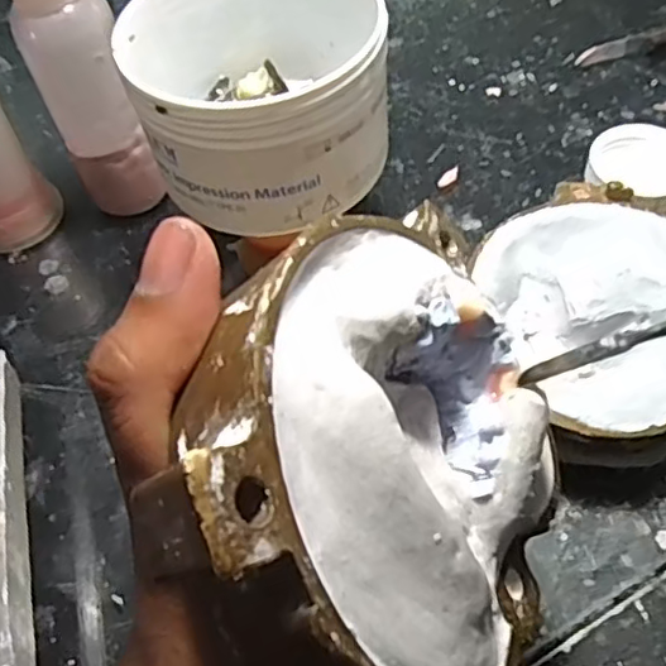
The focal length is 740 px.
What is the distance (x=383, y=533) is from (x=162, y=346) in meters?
0.051

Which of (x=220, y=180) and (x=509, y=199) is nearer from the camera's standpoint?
(x=220, y=180)

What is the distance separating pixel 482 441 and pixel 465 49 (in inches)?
12.08

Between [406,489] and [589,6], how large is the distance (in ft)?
1.285

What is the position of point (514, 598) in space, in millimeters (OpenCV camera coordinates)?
(40, 59, 163)

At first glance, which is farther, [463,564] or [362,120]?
[362,120]

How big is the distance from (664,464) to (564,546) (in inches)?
1.88

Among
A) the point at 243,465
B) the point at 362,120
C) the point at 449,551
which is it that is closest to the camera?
the point at 243,465

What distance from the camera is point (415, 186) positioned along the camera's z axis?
35.0 cm

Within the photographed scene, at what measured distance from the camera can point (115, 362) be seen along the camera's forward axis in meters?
0.133

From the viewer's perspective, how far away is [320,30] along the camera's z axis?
297 millimetres

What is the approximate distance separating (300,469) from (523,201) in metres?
0.255

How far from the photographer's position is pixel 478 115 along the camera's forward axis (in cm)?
37.5

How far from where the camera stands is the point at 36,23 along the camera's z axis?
0.905 ft

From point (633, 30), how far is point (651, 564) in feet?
0.954

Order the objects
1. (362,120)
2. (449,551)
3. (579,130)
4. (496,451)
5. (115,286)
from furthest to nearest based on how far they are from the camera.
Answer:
(579,130) → (115,286) → (362,120) → (496,451) → (449,551)

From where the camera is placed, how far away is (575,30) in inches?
16.23

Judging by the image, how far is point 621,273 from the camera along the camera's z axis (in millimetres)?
268

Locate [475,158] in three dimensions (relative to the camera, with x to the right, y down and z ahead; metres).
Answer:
(0.069, -0.084, 0.358)

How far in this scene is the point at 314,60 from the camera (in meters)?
0.309

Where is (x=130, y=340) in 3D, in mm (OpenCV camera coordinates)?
(-37, 1, 135)

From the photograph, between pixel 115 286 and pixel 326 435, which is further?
pixel 115 286

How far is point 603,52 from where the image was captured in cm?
38.9
